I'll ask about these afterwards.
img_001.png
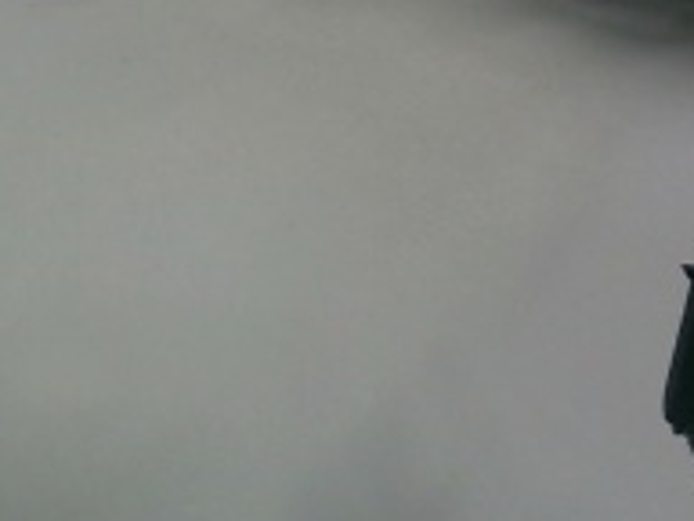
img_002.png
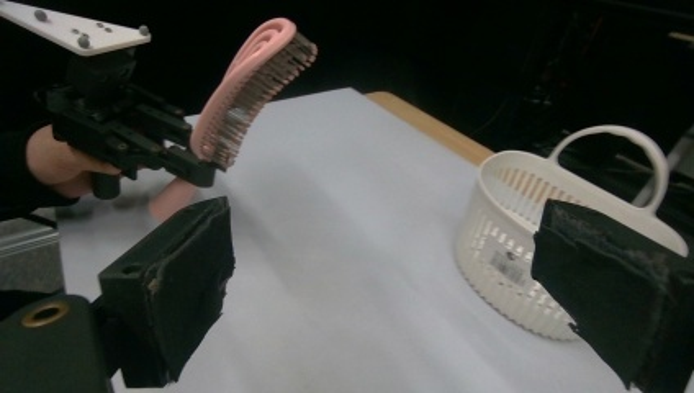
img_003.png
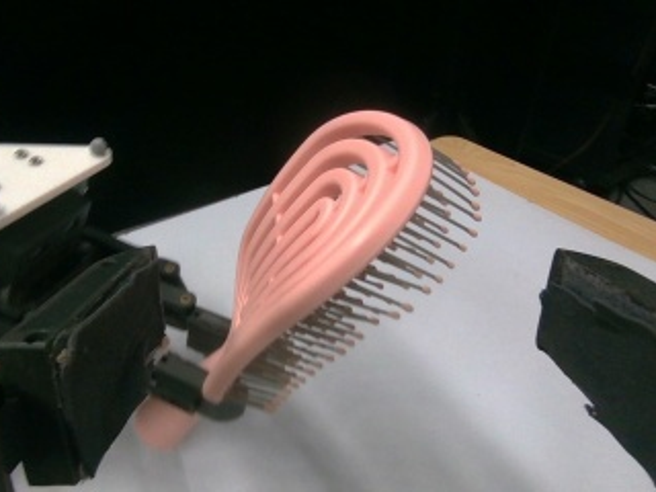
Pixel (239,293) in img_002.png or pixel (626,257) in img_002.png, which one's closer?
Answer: It's pixel (626,257) in img_002.png.
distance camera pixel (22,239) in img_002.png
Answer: Around 1.111 m.
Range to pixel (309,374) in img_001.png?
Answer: Close to 0.180 m.
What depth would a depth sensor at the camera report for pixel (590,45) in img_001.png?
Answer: Looks like 0.350 m.
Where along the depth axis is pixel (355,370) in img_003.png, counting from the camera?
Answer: Looks like 0.314 m.
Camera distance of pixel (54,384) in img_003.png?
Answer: Looks like 0.058 m.
